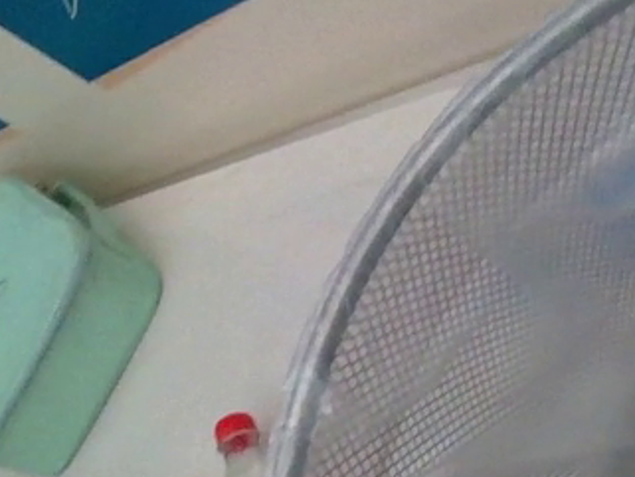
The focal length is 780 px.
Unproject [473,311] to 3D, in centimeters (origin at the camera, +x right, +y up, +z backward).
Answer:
(4.4, -2.1, -21.7)

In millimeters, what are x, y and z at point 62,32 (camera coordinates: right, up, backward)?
(-203, 164, -639)

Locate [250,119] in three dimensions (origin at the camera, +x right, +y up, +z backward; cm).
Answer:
(-6.0, 10.8, -72.0)

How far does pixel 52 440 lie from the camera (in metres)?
0.693

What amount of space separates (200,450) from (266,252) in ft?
0.555

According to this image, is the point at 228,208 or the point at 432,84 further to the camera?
the point at 228,208

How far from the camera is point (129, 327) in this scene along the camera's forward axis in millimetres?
707

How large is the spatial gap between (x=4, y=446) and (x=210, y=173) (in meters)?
0.302

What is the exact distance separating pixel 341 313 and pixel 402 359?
0.022m

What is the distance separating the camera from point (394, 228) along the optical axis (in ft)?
0.652

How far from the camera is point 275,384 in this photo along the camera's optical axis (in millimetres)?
592

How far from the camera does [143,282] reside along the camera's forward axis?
714mm

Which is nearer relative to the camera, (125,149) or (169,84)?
(169,84)

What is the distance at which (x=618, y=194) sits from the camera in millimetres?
215

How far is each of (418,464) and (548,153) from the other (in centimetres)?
9.0

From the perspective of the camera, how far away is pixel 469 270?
0.212 metres

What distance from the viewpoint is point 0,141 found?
0.803m

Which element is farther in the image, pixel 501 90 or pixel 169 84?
pixel 169 84

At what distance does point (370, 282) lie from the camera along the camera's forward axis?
19.9 cm

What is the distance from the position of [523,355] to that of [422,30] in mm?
408

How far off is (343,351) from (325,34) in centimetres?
45.1

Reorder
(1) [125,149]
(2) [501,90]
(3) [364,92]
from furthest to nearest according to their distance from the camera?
(1) [125,149]
(3) [364,92]
(2) [501,90]

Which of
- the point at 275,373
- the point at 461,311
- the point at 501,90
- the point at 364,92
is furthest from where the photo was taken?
the point at 364,92
